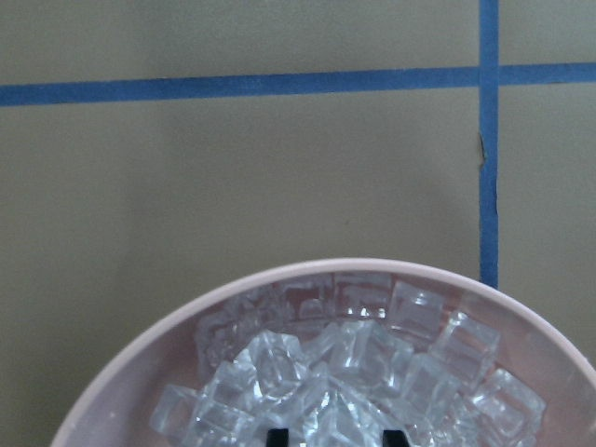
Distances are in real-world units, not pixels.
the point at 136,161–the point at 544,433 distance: 219 millimeters
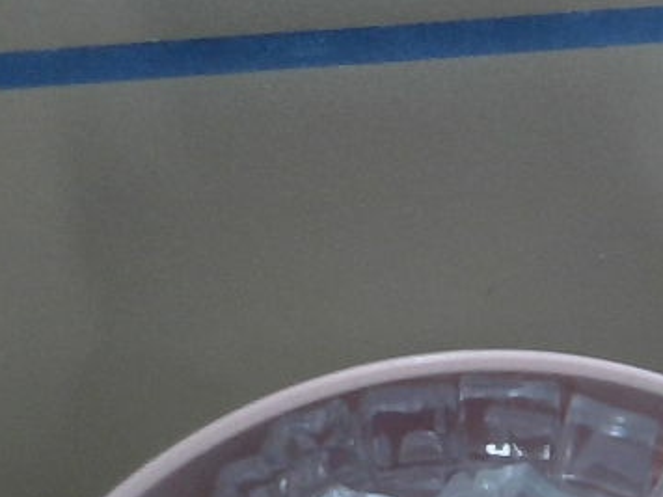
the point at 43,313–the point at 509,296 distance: 131 millimeters
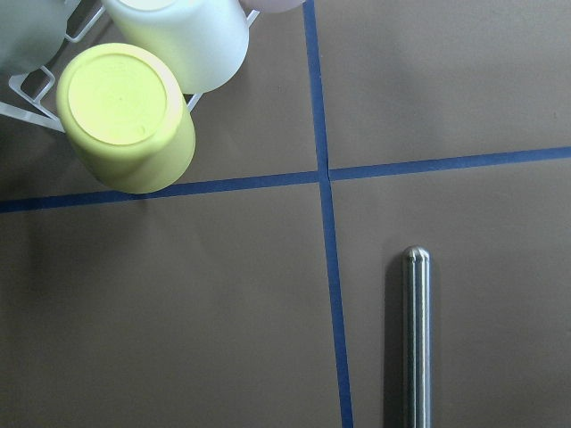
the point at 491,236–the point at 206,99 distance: 273 millimeters
